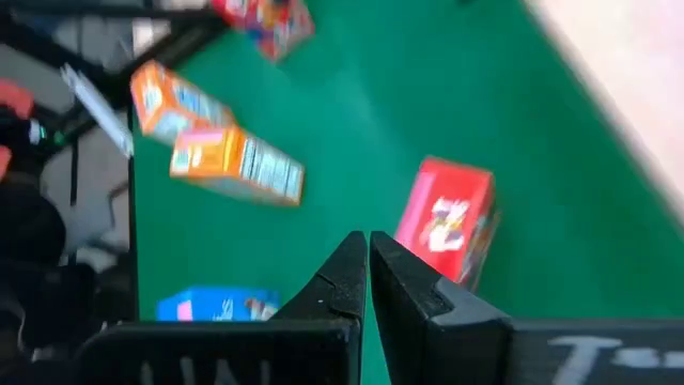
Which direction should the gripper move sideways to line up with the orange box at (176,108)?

left

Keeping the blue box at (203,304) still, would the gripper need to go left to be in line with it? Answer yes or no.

yes

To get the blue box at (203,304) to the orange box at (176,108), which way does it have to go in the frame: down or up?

up

